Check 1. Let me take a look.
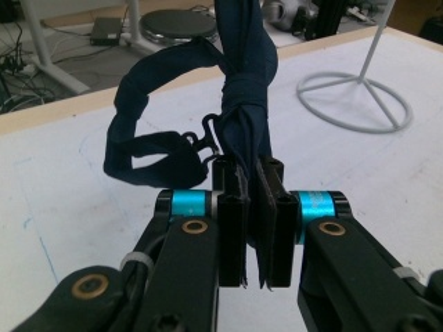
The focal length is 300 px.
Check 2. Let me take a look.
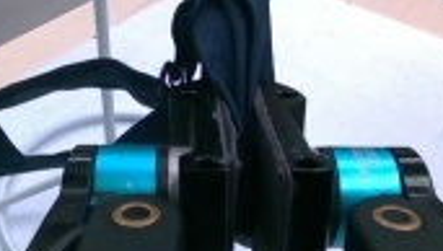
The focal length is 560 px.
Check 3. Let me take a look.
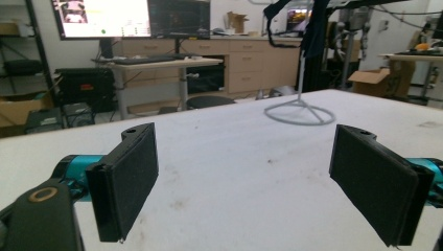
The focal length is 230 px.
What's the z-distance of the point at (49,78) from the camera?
233.4 cm
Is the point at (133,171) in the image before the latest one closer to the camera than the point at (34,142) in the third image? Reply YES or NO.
YES
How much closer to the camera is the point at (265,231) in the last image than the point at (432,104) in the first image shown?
20.9 cm
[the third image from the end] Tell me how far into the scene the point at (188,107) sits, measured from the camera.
33.3 cm
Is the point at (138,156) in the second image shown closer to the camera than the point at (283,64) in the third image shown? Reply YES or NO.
YES
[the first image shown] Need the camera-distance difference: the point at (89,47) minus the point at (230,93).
181.1 cm
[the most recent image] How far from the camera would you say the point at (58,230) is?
4.5 cm
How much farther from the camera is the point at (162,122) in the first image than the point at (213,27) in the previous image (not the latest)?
20.2 cm
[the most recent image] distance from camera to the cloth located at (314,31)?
40.4 cm
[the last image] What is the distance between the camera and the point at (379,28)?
411.5 cm
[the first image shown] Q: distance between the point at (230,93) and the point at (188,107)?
22.1 cm
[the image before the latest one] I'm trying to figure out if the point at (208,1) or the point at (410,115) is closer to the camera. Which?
The point at (208,1)
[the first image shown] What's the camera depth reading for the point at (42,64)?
154.5 cm
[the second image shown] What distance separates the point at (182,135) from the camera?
9.5 cm
